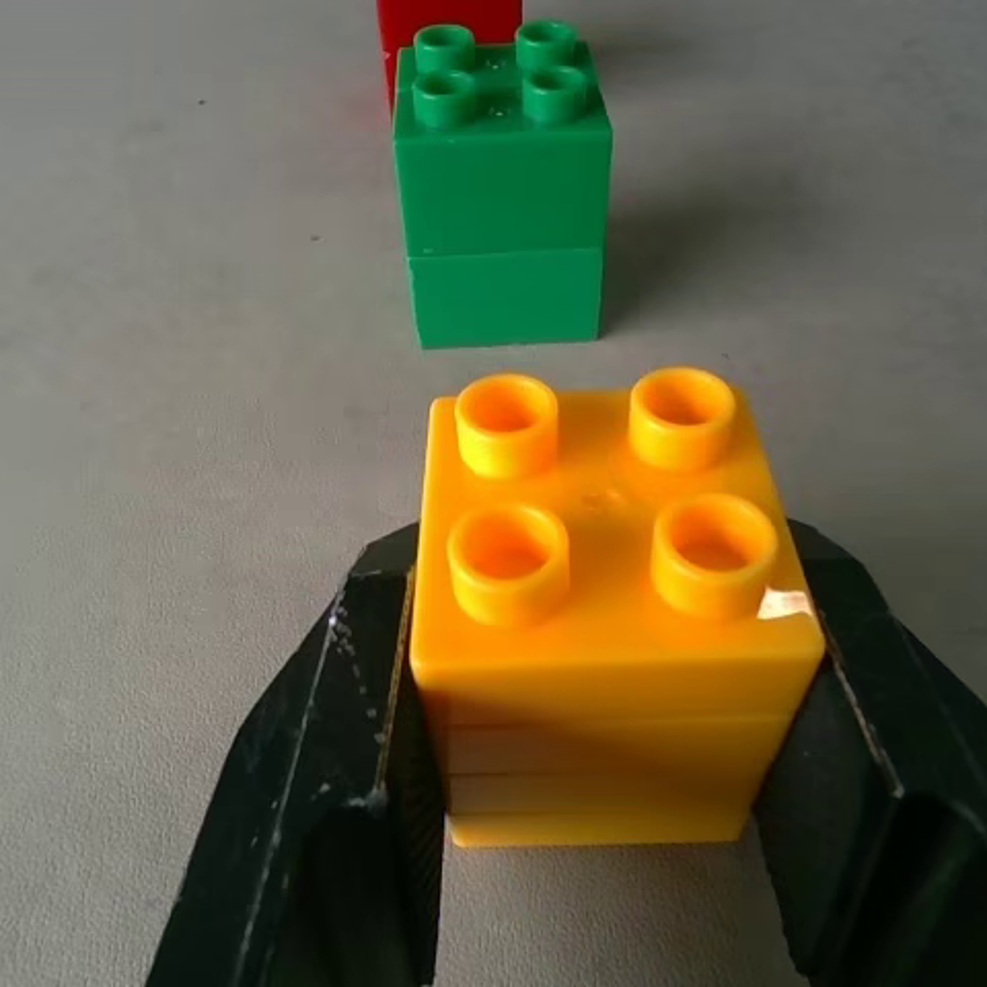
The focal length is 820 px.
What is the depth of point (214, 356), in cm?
14.5
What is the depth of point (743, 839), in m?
0.083
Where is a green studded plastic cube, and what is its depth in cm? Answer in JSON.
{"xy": [500, 124], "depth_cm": 11.9}
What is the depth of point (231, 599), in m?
0.114
